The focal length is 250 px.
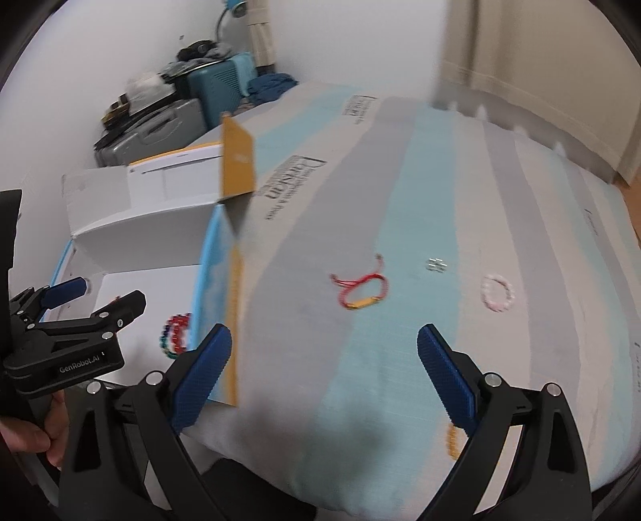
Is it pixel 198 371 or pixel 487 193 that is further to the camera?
pixel 487 193

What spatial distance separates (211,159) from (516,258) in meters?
0.676

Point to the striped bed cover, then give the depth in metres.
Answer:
(401, 180), 0.544 metres

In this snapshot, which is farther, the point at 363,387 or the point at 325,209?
the point at 325,209

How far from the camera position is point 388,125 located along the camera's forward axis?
0.762m

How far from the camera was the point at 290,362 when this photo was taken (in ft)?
0.938

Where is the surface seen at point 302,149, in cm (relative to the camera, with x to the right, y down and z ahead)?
(-6.9, -31.3, 64.1)

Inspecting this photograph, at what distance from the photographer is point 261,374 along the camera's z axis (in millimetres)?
275

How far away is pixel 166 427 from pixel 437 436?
0.298m

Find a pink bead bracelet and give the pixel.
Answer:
(498, 299)

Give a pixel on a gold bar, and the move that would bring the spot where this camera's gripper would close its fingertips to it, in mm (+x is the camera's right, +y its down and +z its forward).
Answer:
(363,304), offset (49, 23, 202)

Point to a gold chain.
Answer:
[452, 439]

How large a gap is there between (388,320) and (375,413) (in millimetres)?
127

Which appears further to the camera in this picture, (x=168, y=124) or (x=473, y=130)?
(x=473, y=130)

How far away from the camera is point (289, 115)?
82.2 centimetres

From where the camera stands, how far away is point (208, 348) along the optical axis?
88 millimetres

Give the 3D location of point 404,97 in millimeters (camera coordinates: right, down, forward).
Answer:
(356, -753, 916)

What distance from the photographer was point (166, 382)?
6.3 centimetres

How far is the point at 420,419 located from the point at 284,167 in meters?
0.582

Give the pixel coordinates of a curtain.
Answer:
[541,59]

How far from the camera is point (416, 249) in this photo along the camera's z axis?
0.401 meters

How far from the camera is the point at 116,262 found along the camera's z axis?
1.109ft
